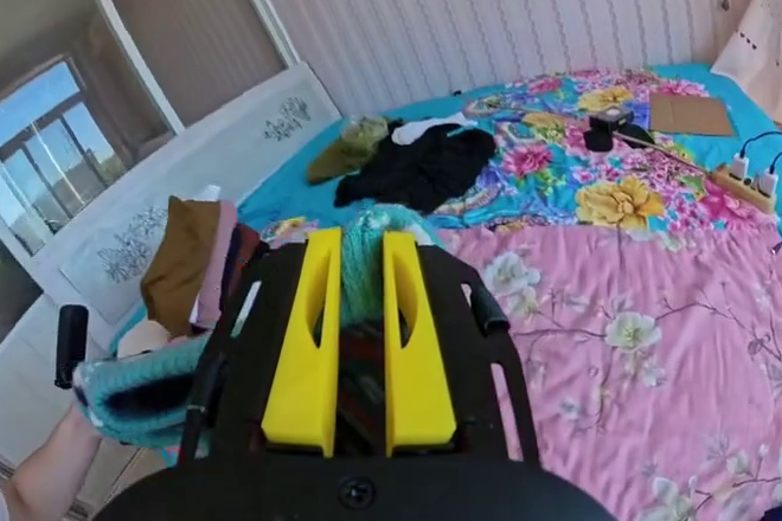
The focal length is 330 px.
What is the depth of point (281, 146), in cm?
193.0
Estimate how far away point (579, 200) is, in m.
0.758
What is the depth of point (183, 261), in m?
0.784
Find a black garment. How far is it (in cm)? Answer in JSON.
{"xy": [437, 167], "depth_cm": 111.4}
